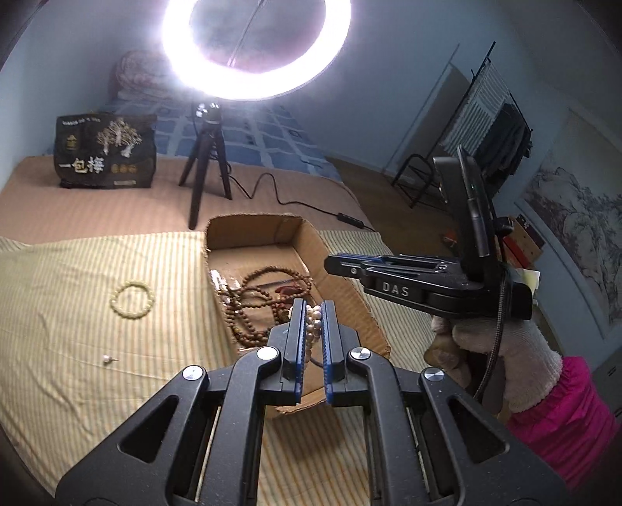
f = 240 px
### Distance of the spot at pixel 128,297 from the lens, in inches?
The spot at pixel 128,297 has a depth from the camera of 9.2in.

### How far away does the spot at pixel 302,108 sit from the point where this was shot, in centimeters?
The spot at pixel 302,108 has a depth from the camera of 149.7cm.

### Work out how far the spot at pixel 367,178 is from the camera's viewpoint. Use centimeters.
The camera sees the spot at pixel 367,178 at a depth of 183.5cm.

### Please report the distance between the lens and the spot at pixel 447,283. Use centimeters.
The depth of the spot at pixel 447,283 is 12.2cm.

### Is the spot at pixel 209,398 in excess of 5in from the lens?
no

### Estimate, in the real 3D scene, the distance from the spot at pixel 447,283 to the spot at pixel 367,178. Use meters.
distance from the spot at pixel 447,283 to the spot at pixel 367,178 is roughly 1.838m

